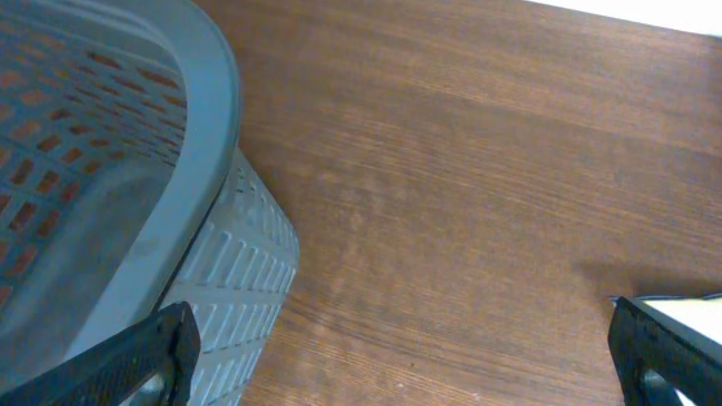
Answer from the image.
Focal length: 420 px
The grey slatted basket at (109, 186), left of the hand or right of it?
Left
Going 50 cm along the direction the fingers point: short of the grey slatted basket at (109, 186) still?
No
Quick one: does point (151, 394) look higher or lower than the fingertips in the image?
Lower
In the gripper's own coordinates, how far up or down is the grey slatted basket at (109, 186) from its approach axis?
Down 12.1 cm
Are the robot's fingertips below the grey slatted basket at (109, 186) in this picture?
Yes
